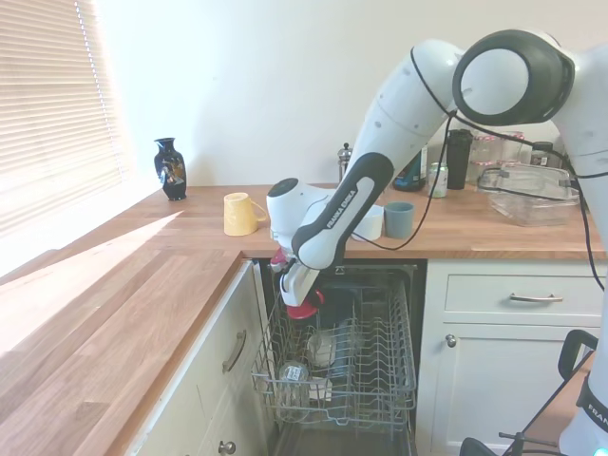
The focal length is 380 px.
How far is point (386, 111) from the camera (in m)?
0.573
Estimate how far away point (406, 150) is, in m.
0.587
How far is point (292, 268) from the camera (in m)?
0.816
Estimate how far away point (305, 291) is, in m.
0.847
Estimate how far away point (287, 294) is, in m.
0.813
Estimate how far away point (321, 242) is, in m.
0.661
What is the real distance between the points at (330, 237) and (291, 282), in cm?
18.6
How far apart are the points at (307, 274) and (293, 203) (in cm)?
18.8
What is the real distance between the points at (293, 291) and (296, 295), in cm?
1.9
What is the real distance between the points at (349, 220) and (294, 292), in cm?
24.4
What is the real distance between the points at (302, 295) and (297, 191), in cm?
24.3
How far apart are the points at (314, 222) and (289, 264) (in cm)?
17.4
